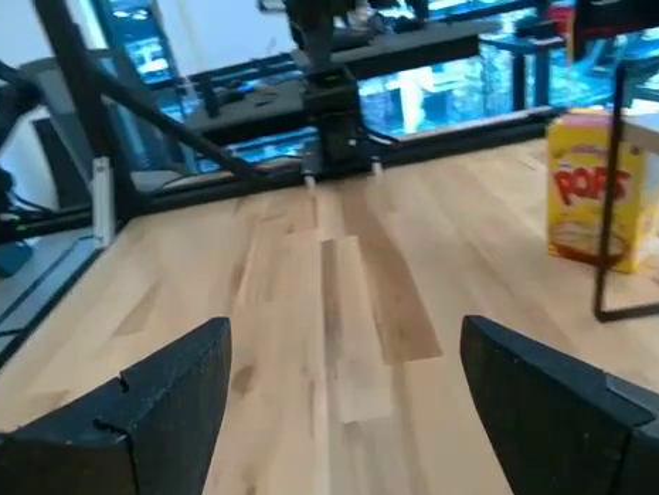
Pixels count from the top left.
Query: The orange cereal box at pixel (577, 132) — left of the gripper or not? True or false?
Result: false
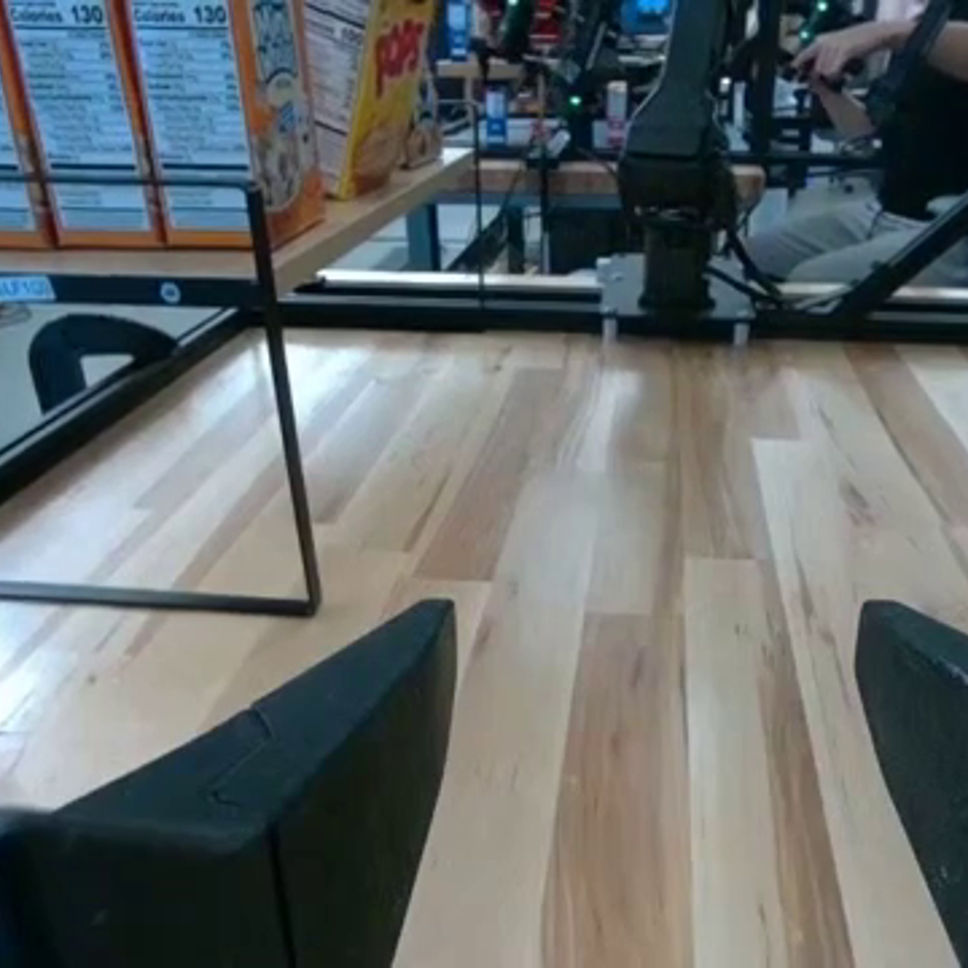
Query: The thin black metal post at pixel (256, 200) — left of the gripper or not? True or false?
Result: true
